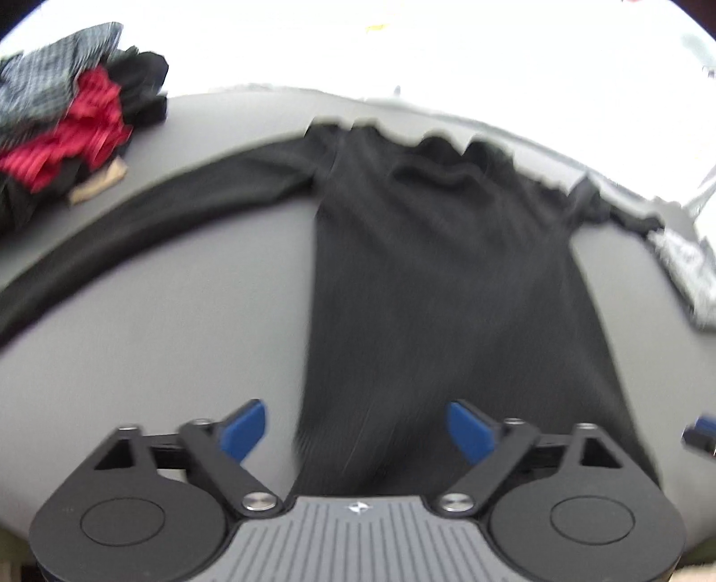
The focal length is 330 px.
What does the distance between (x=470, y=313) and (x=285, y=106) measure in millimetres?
441

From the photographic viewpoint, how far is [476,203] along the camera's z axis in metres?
0.346

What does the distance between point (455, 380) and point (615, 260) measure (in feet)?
1.240

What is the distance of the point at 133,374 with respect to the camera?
0.201 metres

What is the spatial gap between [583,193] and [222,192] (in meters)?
0.540

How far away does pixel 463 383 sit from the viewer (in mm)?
226

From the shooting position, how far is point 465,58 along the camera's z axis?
1.345ft

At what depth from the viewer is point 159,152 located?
34.5 cm

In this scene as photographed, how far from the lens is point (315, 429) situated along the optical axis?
0.636 feet

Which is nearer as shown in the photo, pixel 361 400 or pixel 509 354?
pixel 361 400

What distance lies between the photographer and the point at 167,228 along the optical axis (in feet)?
0.869

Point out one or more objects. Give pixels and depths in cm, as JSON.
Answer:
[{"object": "grey table", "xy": [157, 336], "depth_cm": 22.0}]

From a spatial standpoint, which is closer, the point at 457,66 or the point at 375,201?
the point at 375,201

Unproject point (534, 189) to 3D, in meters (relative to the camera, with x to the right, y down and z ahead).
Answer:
(0.259, -0.197, 0.408)

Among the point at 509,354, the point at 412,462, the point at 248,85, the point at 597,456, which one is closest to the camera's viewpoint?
the point at 597,456

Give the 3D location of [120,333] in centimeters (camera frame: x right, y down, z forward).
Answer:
(-18.5, 0.6, 21.5)

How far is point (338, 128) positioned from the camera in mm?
393

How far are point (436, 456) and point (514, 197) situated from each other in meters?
0.334
